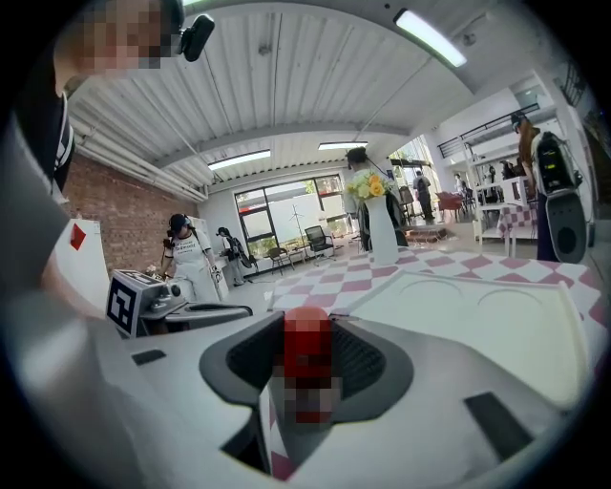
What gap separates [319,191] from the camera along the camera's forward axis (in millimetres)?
4404

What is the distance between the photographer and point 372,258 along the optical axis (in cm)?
57.6

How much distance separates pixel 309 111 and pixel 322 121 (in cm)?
43.6

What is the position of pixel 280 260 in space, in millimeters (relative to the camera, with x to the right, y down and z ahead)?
(-719, 531, 3984)

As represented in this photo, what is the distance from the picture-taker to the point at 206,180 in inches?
135.44

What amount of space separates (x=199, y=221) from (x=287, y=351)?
4227 mm

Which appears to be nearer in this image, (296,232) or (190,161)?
(190,161)

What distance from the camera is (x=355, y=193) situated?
0.52 meters

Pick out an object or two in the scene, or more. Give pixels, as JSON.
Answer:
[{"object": "bottle", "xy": [308, 355]}]

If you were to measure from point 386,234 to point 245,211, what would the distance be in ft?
14.08

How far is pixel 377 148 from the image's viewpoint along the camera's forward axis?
12.362 feet

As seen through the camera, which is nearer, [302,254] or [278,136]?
[278,136]

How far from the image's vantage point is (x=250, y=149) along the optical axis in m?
2.74

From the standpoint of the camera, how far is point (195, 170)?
2719mm

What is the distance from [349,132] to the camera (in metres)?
2.53

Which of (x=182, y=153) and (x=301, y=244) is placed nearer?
(x=182, y=153)

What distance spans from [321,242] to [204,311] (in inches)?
147.90

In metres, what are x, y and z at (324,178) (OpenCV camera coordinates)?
(0.592, -2.049, 4.423)
